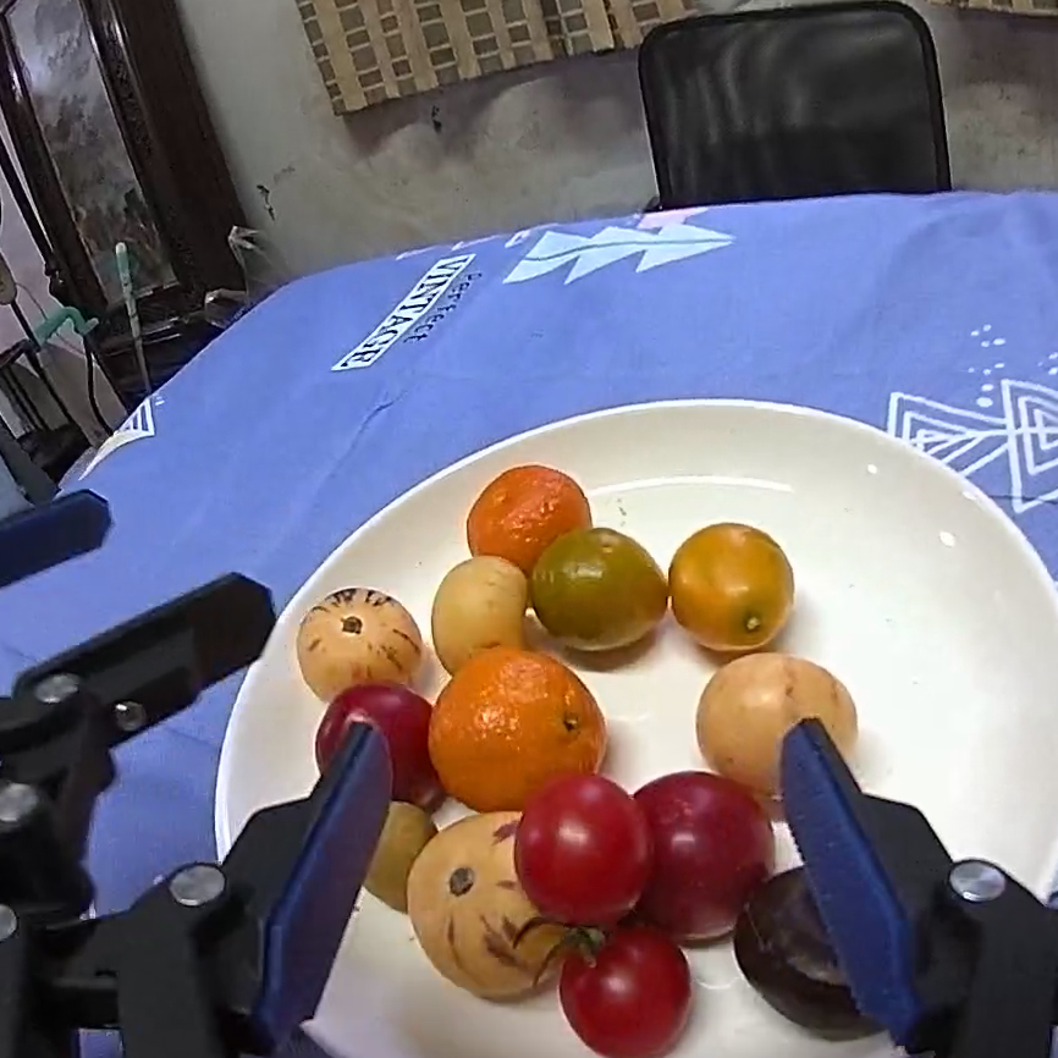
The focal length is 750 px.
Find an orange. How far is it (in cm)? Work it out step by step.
Position in the image: (519, 718)
Edges: (433, 764), (584, 686)
Apparent size = √((584 − 433)² + (764 − 686)²) = 170 px
Physical size ≈ 4.5 cm
Distance = focal length × physical size / apparent size = 750 × 4.5 / 170 = 19.9 cm
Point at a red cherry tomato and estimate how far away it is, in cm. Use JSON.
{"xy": [580, 841], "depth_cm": 13.8}
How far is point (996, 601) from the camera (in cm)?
19.7
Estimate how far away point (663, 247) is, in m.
0.48
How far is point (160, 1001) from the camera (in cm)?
5.2
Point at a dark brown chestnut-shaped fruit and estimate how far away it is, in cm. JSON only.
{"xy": [783, 951], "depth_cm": 13.0}
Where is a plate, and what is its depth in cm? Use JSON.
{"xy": [926, 602], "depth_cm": 22.0}
